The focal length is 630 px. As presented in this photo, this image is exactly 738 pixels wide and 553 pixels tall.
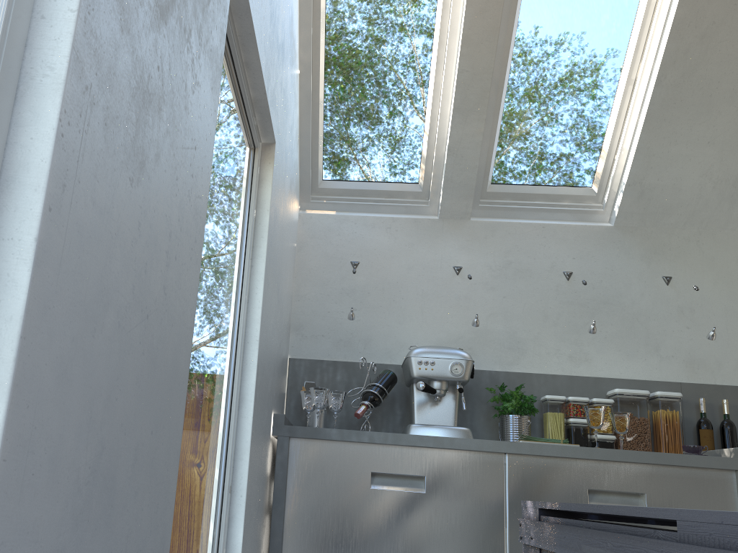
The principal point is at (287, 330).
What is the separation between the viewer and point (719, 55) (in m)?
3.06

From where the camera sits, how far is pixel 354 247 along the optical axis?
12.0 feet

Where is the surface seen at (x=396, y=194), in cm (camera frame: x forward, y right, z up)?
(376, 64, 81)

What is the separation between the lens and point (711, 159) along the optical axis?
10.9ft

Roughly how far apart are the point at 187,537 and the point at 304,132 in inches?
99.8

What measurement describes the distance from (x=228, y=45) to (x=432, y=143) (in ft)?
6.38

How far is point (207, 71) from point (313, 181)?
2444 millimetres

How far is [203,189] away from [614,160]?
2.98 meters

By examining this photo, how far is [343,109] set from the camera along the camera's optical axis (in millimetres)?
3563

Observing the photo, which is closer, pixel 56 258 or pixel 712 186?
pixel 56 258

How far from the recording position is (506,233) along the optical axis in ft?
11.9

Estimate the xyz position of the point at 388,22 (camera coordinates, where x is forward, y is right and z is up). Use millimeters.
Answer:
(3303, 525, 1613)

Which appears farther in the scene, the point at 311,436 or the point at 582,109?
the point at 582,109

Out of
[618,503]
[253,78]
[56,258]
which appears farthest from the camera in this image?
[618,503]

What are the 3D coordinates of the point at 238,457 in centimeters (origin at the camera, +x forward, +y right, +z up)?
(225, -19, -46)

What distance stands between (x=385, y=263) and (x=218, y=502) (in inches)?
77.7

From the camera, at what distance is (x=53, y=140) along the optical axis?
27.4 inches

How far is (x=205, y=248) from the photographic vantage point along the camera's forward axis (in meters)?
1.75

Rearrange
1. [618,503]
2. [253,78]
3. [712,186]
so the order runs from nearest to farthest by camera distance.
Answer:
[253,78], [618,503], [712,186]

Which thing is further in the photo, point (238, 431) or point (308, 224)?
point (308, 224)

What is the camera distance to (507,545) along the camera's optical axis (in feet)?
8.86

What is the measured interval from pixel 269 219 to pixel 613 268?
2.15 metres

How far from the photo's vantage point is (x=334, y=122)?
142 inches
